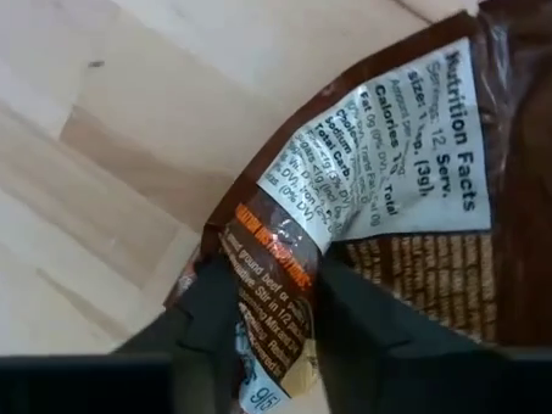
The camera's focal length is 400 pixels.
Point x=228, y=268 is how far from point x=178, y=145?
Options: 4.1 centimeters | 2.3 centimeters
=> 4.1 centimeters
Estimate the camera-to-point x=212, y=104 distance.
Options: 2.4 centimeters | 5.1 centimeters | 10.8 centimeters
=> 10.8 centimeters
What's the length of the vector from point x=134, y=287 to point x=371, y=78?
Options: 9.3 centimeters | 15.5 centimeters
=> 9.3 centimeters
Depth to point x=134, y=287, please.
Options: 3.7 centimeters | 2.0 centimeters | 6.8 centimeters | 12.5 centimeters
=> 12.5 centimeters
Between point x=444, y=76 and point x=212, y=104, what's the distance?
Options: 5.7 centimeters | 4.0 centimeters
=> 5.7 centimeters
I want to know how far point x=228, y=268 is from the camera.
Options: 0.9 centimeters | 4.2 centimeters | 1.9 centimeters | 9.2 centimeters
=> 9.2 centimeters
